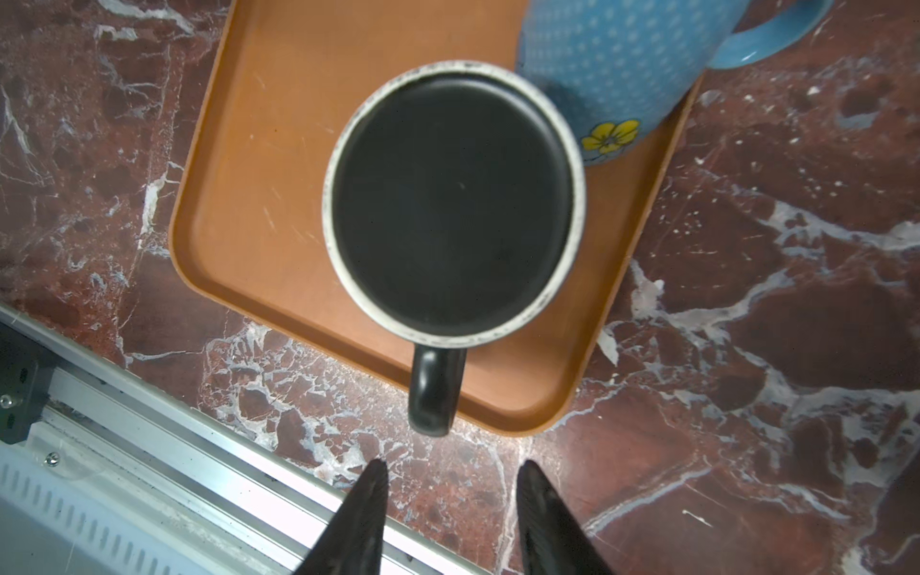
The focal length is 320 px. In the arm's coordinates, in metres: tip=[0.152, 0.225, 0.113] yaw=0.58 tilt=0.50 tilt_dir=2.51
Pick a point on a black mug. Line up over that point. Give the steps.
Black mug: pixel (453, 199)
Going straight down, the gripper lands at: (476, 378)
Error right in the picture ~ 0.002 m
Error up in the picture ~ 0.076 m
Picture right, in the arm's axes = (cos(yaw), sin(yaw)) = (cos(0.58), sin(0.58)) = (0.836, 0.548)
Picture up, in the arm's axes = (-sin(yaw), cos(yaw)) = (-0.548, 0.836)
Move = error right * picture right + error up * picture up = 0.002 * (0.836, 0.548) + 0.076 * (-0.548, 0.836) = (-0.040, 0.065) m
New position = tip + move = (0.152, 0.225) + (-0.040, 0.065) = (0.112, 0.290) m
Distance to move = sqrt((-0.040)**2 + 0.065**2) = 0.076 m
Lined up to begin with (within 0.02 m)? 0.076 >= 0.02, so no
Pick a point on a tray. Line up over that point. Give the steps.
Tray: pixel (238, 199)
Going straight down, the gripper lands at: (476, 378)
Error right in the picture ~ -0.157 m
Error up in the picture ~ 0.107 m
Picture right, in the arm's axes = (cos(yaw), sin(yaw)) = (cos(0.58), sin(0.58)) = (0.836, 0.548)
Picture up, in the arm's axes = (-sin(yaw), cos(yaw)) = (-0.548, 0.836)
Move = error right * picture right + error up * picture up = -0.157 * (0.836, 0.548) + 0.107 * (-0.548, 0.836) = (-0.190, 0.003) m
New position = tip + move = (0.152, 0.225) + (-0.190, 0.003) = (-0.038, 0.228) m
Distance to move = sqrt((-0.190)**2 + 0.003**2) = 0.190 m
Lined up to begin with (within 0.02 m)? 0.190 >= 0.02, so no
